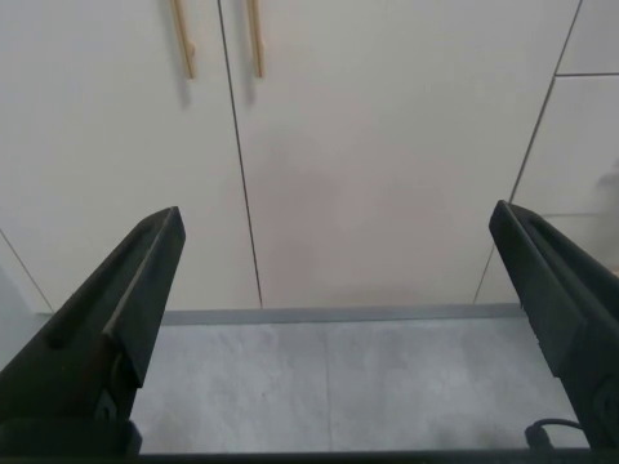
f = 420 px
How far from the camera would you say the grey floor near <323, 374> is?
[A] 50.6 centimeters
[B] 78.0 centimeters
[B]
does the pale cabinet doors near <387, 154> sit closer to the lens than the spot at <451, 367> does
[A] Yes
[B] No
[A]
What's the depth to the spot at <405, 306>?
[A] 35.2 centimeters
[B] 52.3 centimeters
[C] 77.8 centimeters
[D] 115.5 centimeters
[C]
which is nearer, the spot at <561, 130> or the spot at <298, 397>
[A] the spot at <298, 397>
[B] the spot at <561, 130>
[B]
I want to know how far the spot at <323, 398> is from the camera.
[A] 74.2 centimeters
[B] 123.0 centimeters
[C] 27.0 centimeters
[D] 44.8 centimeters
[A]
